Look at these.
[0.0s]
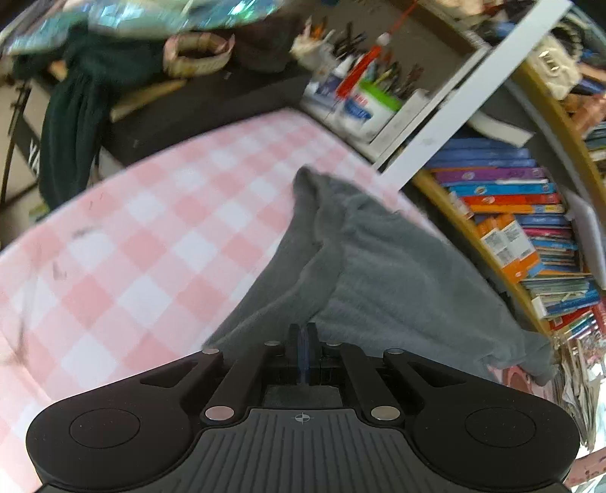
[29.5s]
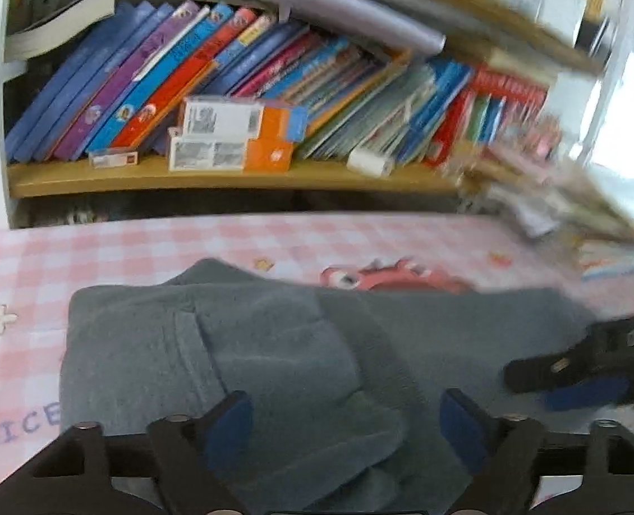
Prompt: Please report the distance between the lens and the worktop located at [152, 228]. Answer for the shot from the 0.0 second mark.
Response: Its depth is about 0.176 m.

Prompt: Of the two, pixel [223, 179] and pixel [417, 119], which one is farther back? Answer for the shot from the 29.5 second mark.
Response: It's pixel [417, 119].

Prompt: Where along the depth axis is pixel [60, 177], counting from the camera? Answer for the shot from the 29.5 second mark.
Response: It's roughly 0.395 m from the lens.

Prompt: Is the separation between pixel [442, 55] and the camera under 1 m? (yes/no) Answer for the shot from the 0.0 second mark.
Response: yes

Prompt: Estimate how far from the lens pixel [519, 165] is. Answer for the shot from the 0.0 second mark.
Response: Roughly 0.401 m.

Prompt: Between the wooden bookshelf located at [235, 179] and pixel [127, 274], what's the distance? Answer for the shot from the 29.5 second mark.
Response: It's about 0.186 m.

